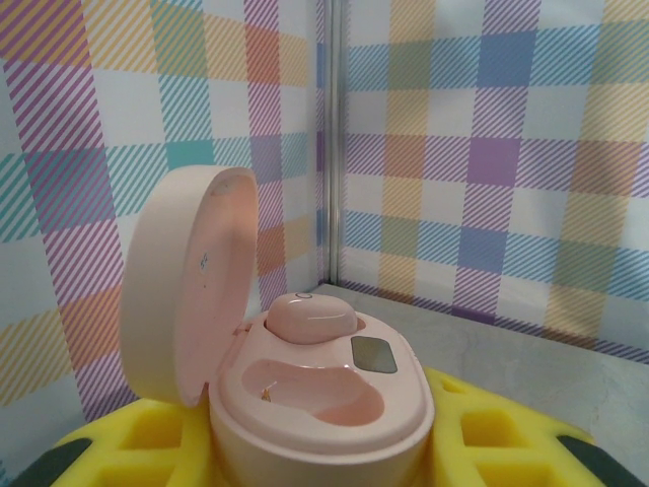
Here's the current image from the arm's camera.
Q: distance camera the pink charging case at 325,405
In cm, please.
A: Roughly 6.7 cm.
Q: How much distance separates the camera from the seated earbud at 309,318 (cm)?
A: Roughly 8.5 cm.
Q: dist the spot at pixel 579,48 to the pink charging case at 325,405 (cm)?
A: Roughly 78.7 cm.
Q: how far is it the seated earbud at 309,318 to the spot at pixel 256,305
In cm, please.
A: Roughly 70.9 cm.
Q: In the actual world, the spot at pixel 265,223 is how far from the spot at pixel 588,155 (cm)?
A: Roughly 57.9 cm.
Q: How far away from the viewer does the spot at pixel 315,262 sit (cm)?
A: Roughly 95.1 cm.
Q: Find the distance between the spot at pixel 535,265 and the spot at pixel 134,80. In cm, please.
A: Roughly 73.8 cm.
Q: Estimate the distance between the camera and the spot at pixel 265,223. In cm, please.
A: Roughly 76.6 cm.
